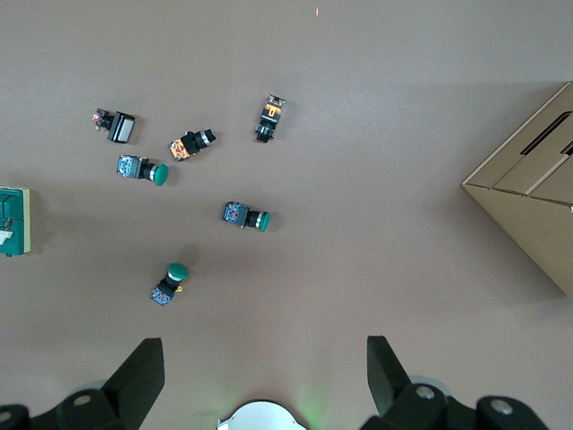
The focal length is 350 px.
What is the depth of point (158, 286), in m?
0.638
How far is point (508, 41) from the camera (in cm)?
57.1
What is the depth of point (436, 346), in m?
0.678
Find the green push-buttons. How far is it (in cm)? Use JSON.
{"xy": [246, 217], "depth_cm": 60.8}
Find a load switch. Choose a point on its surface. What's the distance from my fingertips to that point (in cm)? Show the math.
Where the fingertips would meet: at (265, 342), depth ≈ 16.4 cm
Load switch: at (13, 222), depth ≈ 60.9 cm
Forward = object depth - fingertip depth = 60.9 - 16.4 = 44.5 cm
Right of the fingertips ≈ -47.7 cm
Down from the fingertips ≈ -4.9 cm
Distance = sqrt(forward^2 + right^2 + down^2) = sqrt(44.5^2 + (-47.7)^2 + (-4.9)^2) = 65.4 cm
